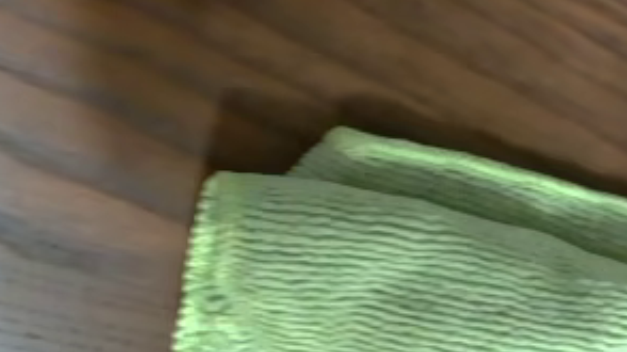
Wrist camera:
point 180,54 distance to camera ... 14.2 centimeters
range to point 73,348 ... 15.5 centimeters
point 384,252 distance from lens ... 14.6 centimeters
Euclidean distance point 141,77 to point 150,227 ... 3.4 centimeters
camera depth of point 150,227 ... 15.2 centimeters
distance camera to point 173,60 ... 14.2 centimeters
